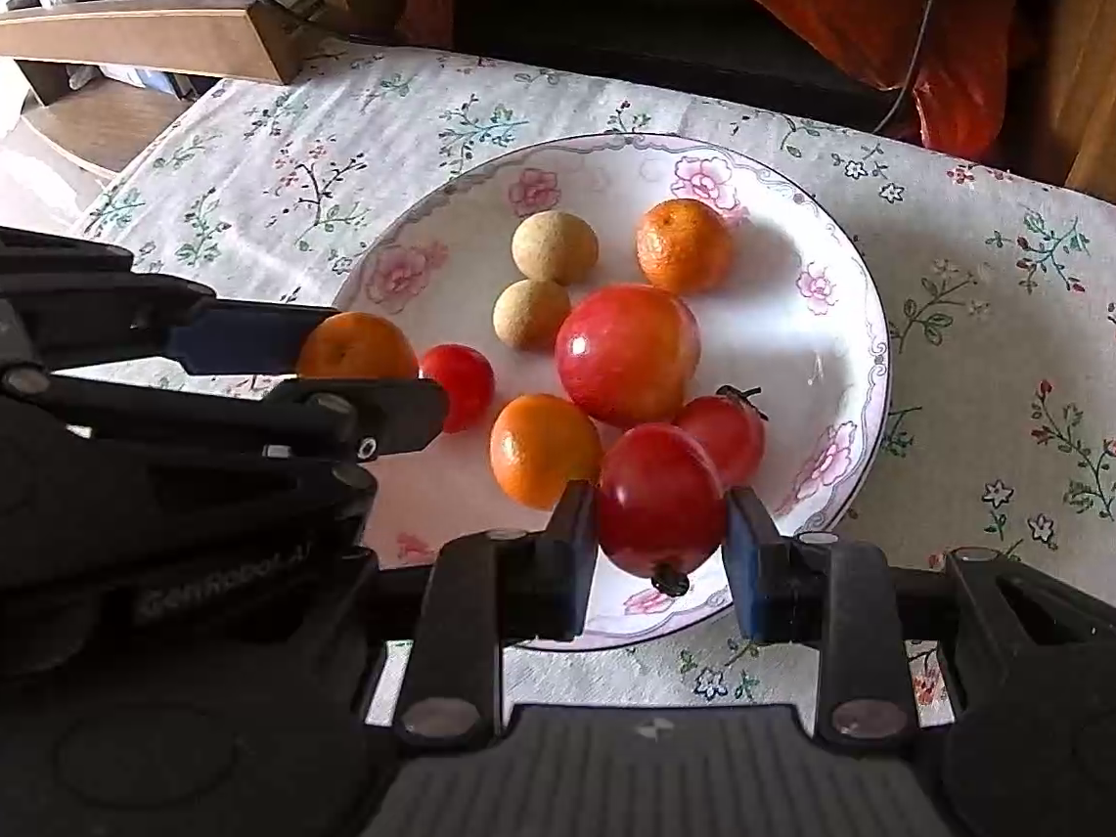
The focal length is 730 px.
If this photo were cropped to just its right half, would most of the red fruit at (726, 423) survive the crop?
yes

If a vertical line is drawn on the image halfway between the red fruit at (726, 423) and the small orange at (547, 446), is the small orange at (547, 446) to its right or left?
left

